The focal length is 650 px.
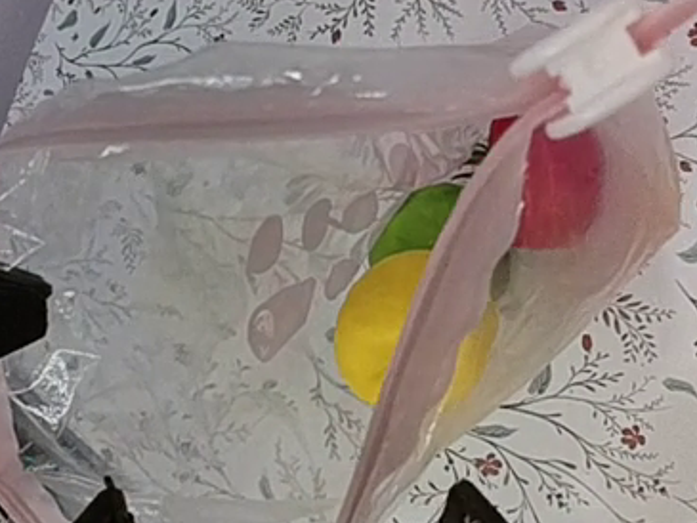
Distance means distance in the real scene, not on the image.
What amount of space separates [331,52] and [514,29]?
0.131 m

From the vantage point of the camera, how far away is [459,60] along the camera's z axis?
389 mm

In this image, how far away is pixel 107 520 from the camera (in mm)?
84

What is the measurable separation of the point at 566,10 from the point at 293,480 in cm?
36.1

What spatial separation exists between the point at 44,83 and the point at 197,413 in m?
0.380

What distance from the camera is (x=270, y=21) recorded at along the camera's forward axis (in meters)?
0.477

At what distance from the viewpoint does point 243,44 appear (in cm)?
48.2

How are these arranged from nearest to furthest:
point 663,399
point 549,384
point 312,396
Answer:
point 663,399 < point 549,384 < point 312,396

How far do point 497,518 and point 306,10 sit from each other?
1.442 feet

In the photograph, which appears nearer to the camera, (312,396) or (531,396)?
(531,396)

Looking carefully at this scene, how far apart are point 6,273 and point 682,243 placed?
1.103 feet

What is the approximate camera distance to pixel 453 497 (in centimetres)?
9.3

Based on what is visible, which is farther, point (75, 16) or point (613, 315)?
point (75, 16)

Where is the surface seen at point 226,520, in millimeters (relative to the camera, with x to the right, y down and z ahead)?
(-87, 197, 461)

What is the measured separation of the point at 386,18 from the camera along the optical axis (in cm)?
43.1

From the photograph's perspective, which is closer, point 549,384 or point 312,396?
point 549,384

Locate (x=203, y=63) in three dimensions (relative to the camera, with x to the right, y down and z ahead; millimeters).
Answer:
(-116, -159, 498)

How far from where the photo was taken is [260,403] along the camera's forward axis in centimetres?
45.5

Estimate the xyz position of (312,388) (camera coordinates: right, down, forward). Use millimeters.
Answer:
(-24, 86, 439)

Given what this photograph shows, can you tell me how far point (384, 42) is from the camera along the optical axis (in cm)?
43.1

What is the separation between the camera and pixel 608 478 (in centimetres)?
34.9

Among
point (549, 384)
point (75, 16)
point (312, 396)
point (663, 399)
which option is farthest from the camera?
point (75, 16)

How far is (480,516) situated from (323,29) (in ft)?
1.386
